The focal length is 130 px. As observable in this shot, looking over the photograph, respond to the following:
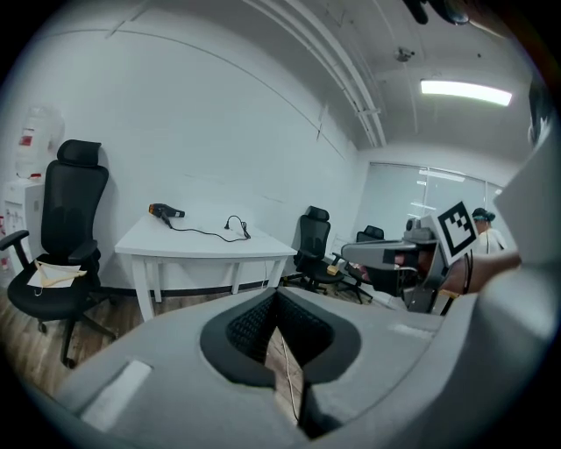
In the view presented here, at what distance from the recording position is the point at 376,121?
61.41 inches

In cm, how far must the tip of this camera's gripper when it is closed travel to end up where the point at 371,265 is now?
12.6

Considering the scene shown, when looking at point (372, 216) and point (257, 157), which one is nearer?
point (257, 157)

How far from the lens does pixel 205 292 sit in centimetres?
111.4

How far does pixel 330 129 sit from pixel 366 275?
7.399ft

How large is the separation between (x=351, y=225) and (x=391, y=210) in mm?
795

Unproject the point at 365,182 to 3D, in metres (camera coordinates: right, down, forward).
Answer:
(1.723, -0.810, 2.332)

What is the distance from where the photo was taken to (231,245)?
0.656 meters

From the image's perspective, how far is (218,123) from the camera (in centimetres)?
84.2

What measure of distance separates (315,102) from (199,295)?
271.1cm

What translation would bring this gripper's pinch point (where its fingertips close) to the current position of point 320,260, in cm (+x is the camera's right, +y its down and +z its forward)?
(55.3, 46.4, 165.9)

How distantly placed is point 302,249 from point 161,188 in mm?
1452

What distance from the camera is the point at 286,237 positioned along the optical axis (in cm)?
163.7

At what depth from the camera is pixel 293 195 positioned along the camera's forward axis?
1547mm

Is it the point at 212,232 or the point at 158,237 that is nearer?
the point at 158,237

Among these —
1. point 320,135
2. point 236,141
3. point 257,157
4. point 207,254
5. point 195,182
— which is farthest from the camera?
point 320,135

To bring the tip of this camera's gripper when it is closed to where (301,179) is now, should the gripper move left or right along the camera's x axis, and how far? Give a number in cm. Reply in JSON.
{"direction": "right", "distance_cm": 25.9}

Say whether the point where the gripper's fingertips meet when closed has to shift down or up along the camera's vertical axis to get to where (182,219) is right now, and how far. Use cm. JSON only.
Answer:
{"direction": "up", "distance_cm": 7.6}

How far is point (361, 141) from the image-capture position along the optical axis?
2424 millimetres

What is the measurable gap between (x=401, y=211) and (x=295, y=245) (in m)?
1.969

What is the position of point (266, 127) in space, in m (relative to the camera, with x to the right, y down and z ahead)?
(-0.136, -0.918, 1.107)

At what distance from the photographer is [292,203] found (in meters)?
1.561

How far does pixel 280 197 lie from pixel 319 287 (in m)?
1.347

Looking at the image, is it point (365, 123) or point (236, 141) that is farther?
point (365, 123)

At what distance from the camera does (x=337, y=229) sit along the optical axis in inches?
100.36

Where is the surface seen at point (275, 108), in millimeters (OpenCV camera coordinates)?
(-46, -1174, 1102)

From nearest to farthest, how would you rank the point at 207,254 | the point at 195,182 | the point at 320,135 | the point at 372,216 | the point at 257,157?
the point at 207,254
the point at 195,182
the point at 257,157
the point at 320,135
the point at 372,216
